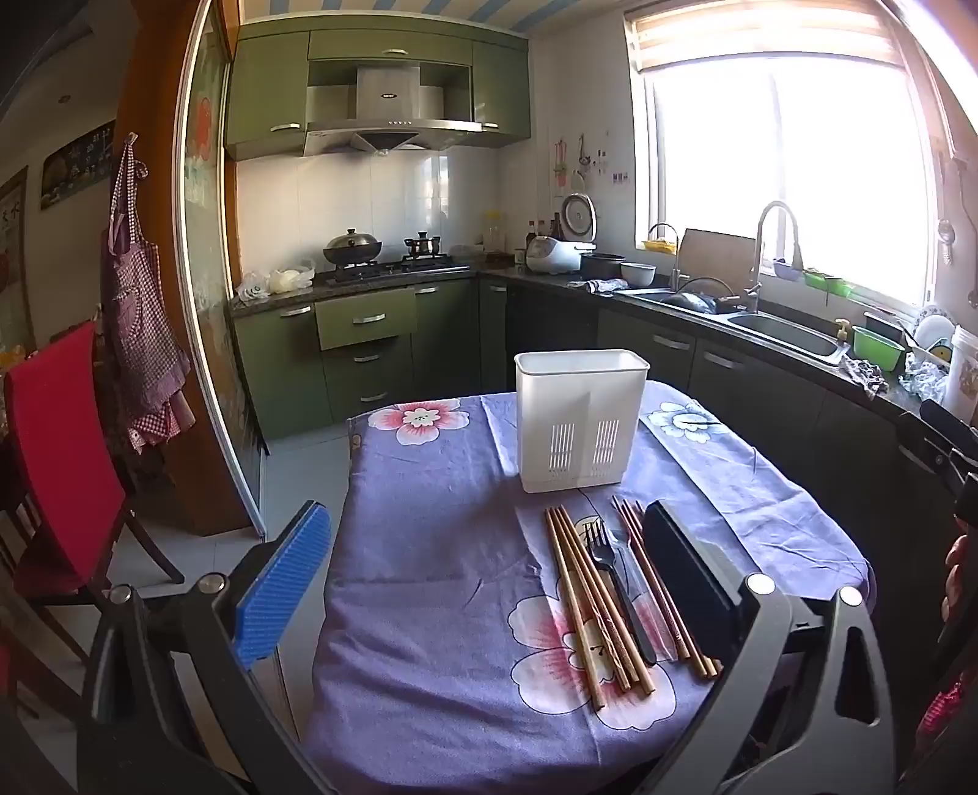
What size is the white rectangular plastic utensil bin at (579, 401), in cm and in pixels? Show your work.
Real size ≈ 16.4 cm
Opposite edges: (581, 351), (586, 486)
Apparent size = √((586 - 581)² + (486 - 351)²) = 135 px
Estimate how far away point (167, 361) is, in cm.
85.7
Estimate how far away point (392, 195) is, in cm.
205.9
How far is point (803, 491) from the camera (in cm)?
38.0
